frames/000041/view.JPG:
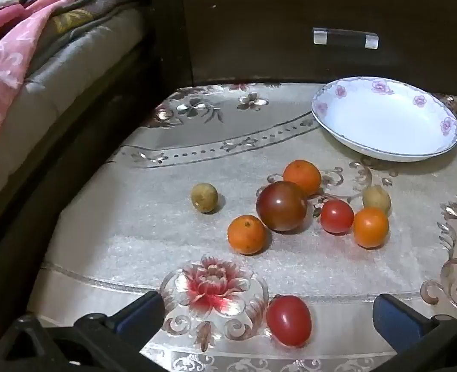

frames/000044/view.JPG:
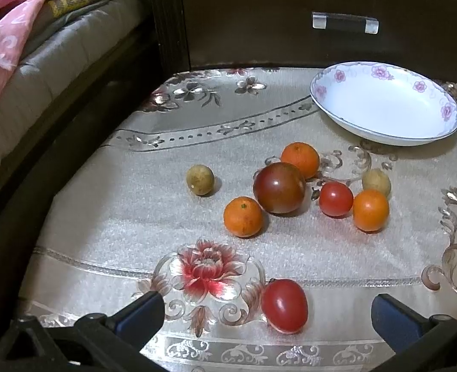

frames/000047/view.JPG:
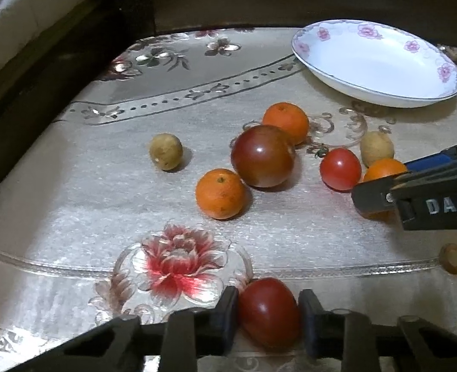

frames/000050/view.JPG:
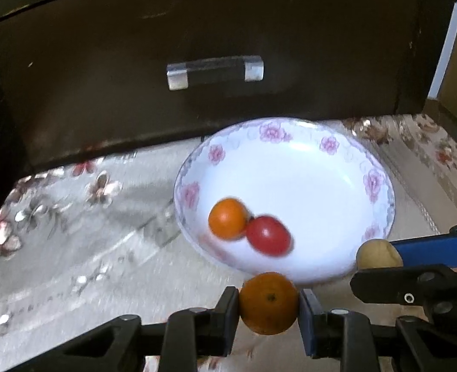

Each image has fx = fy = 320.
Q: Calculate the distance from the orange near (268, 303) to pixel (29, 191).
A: Measured point to point, the orange near (268, 303) and pixel (29, 191) are 0.30 meters apart.
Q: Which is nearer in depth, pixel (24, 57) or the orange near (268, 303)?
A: The nearer to the camera, of pixel (24, 57) and the orange near (268, 303), is the orange near (268, 303).
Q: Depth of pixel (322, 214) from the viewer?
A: Looking through the camera, pixel (322, 214) is about 0.26 meters away.
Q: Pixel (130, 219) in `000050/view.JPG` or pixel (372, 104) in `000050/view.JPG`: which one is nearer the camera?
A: In the comparison between pixel (130, 219) in `000050/view.JPG` and pixel (372, 104) in `000050/view.JPG`, the closer to the camera is pixel (130, 219) in `000050/view.JPG`.
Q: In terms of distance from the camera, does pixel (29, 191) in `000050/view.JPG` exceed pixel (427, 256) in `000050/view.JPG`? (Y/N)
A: Y
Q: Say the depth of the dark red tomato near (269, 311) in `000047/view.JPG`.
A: The dark red tomato near (269, 311) in `000047/view.JPG` sits 0.13 meters from the camera.
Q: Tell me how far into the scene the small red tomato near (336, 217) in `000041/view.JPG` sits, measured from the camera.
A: Relative to the camera, the small red tomato near (336, 217) in `000041/view.JPG` sits at a depth of 0.25 meters.
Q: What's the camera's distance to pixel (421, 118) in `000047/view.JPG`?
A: From the lens, pixel (421, 118) in `000047/view.JPG` is about 0.26 meters away.
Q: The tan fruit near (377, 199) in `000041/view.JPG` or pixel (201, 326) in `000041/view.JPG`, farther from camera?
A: Between the tan fruit near (377, 199) in `000041/view.JPG` and pixel (201, 326) in `000041/view.JPG`, the object deeper in the scene is the tan fruit near (377, 199) in `000041/view.JPG`.
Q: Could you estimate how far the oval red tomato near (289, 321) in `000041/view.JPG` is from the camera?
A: The depth of the oval red tomato near (289, 321) in `000041/view.JPG` is 0.18 meters.
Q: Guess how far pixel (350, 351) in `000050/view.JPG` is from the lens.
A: Measured from the camera, pixel (350, 351) in `000050/view.JPG` is 0.07 meters away.
